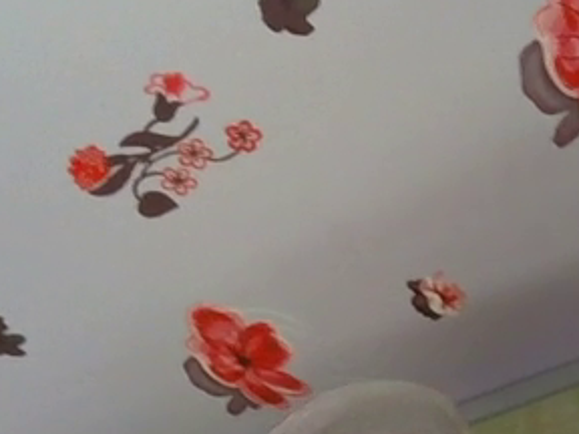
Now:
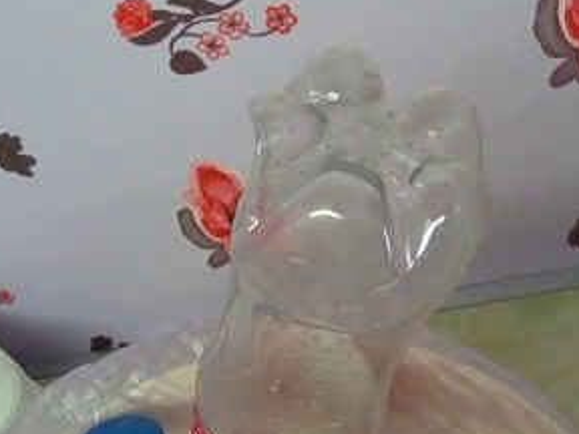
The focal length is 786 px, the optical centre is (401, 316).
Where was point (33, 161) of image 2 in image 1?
[21, 339]
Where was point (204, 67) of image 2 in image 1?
[174, 205]
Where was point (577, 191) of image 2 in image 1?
out of view
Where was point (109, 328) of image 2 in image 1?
out of view
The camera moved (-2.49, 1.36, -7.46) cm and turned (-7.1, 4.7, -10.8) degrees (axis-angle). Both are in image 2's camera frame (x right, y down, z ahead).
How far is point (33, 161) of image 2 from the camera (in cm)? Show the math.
Same point in image 1: (21, 339)
Lens distortion: small
Corrected for the turn = (21, 339) rotated by (7.1, -4.7, 10.8) degrees = (-54, 159)
Disparity in x = -54 - 33 = -87 px
Pixels from centre = -54 - 401 = -455 px
Depth = (focal length * move right - pixels from centre * move ahead) / disparity = (786 * (-2.49) - (-455) * (-7.46)) / (-87) = (-1957.14 - 3394.3) / (-87) = -5351.44 / (-87) = 61.5 cm
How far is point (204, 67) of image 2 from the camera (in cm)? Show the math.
Same point in image 1: (174, 205)
Lens distortion: small
Corrected for the turn = (174, 205) rotated by (7.1, -4.7, 10.8) degrees = (131, 50)
Disparity in x = 131 - 204 = -73 px
Pixels from centre = 131 - 401 = -270 px
Depth = (focal length * move right - pixels from centre * move ahead) / disparity = (786 * (-2.49) - (-270) * (-7.46)) / (-73) = (-1957.14 - 2014.2) / (-73) = -3971.34 / (-73) = 54.4 cm
